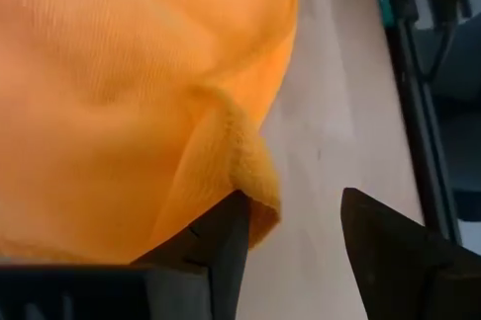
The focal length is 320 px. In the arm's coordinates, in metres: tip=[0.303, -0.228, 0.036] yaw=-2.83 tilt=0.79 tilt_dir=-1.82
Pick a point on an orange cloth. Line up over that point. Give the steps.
Orange cloth: at (118, 59)
Where the gripper would land: (248, 211)
Offset right in the image ≈ -0.062 m
Offset up in the image ≈ 0.056 m
Image right, in the arm's axes = (cos(yaw), sin(yaw)) = (cos(-2.83), sin(-2.83)) = (-0.952, -0.307)
Image up, in the arm's axes = (-sin(yaw), cos(yaw)) = (0.307, -0.952)
Move = offset right · image right + offset up · image up = -0.062 · (-0.952, -0.307) + 0.056 · (0.307, -0.952) = (0.076, -0.034) m
New position = tip + move = (0.303, -0.228) + (0.076, -0.034) = (0.379, -0.262) m
Length of the move = √(0.076² + (-0.034)²) = 0.083 m
Lined up before the move (within 0.02 m)? 0.083 ≥ 0.02, so no
